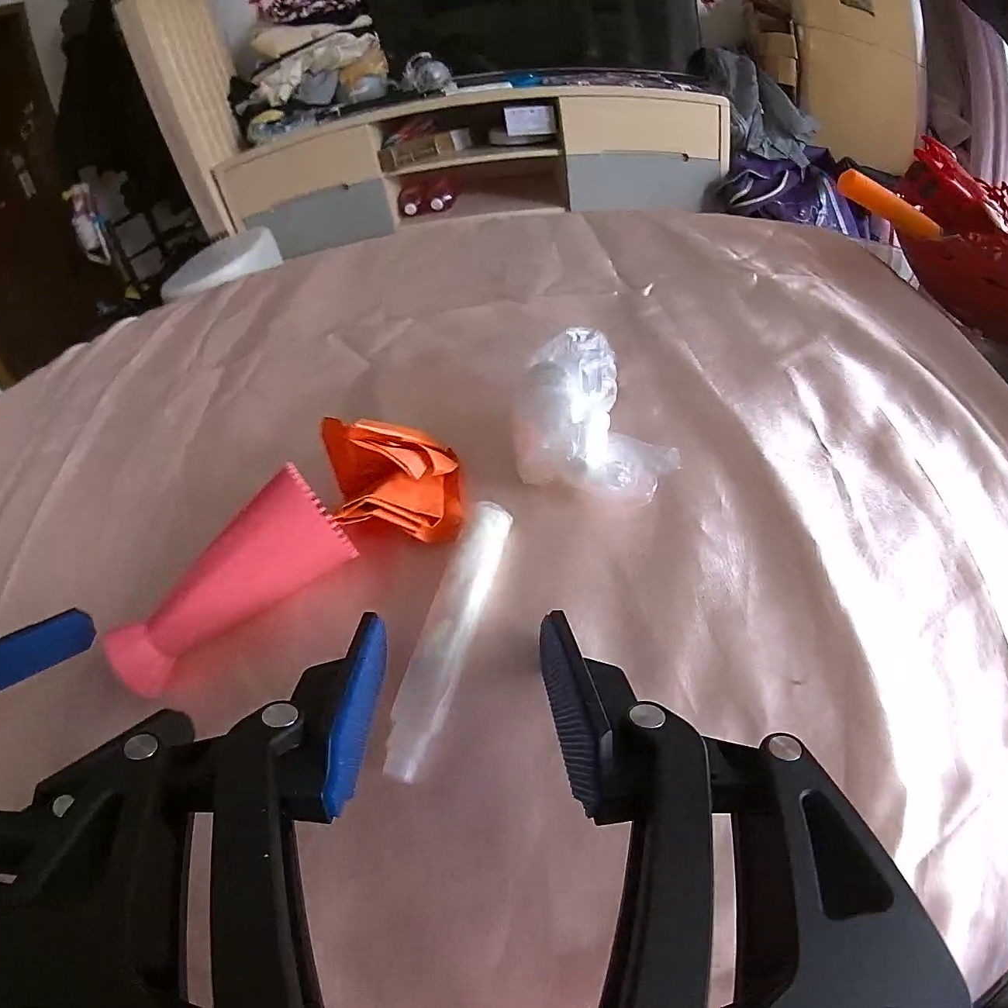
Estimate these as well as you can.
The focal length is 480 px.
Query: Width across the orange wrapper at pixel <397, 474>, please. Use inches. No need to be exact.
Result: Measured across, the orange wrapper at pixel <397, 474> comes to 1 inch.
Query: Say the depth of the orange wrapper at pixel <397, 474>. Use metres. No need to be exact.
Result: The distance between the lens and the orange wrapper at pixel <397, 474> is 0.15 metres.
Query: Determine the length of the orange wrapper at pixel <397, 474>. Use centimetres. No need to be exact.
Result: Taking its longest dimension, the orange wrapper at pixel <397, 474> measures about 4 centimetres.
